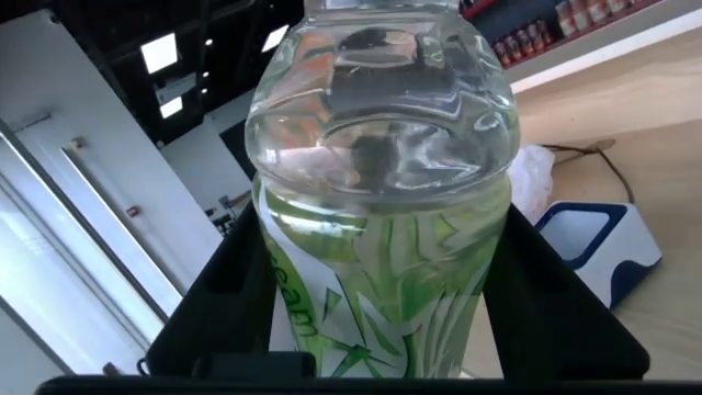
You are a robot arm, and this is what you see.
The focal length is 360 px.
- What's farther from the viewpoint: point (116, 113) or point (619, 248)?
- point (116, 113)
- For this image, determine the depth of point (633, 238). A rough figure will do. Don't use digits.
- three hundred forty-six millimetres
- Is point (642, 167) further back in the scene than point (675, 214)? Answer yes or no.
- yes
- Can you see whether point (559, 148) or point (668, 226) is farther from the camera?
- point (559, 148)
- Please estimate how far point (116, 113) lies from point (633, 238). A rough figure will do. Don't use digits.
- three thousand one hundred forty-three millimetres
